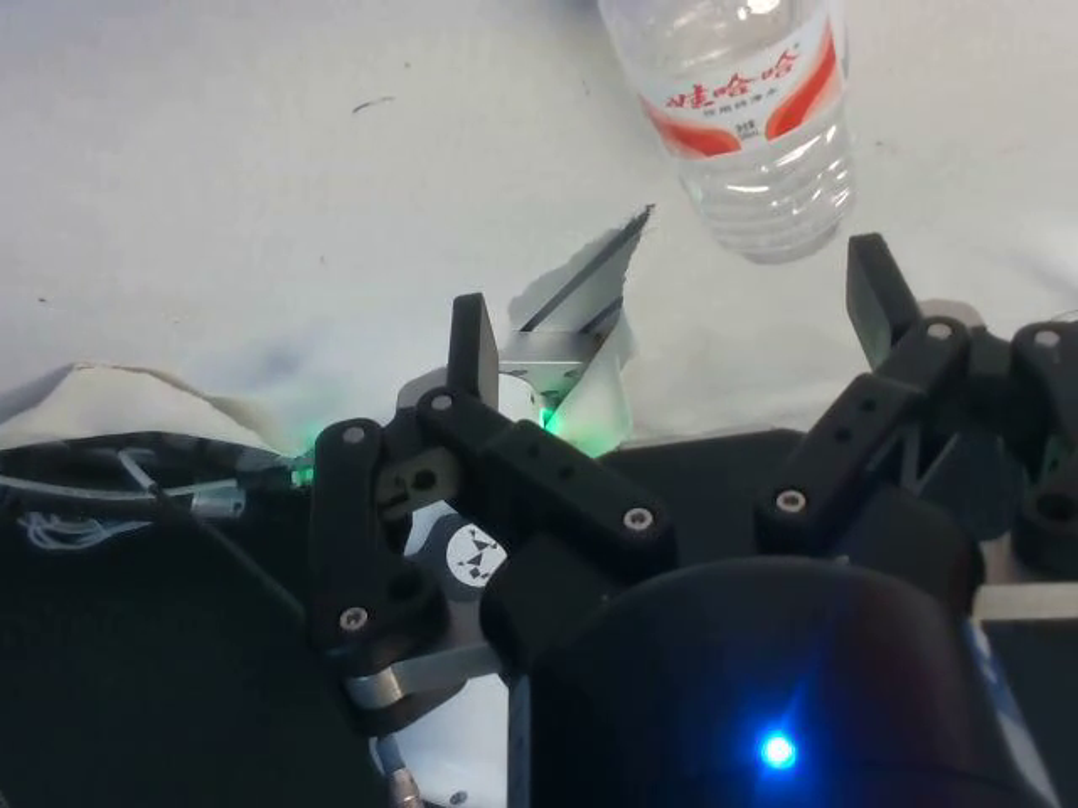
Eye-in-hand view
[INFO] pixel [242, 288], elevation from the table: 0 inches
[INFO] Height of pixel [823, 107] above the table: 2 inches
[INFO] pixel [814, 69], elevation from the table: 2 inches
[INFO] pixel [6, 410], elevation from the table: 0 inches
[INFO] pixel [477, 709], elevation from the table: 8 inches
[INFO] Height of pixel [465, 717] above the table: 8 inches
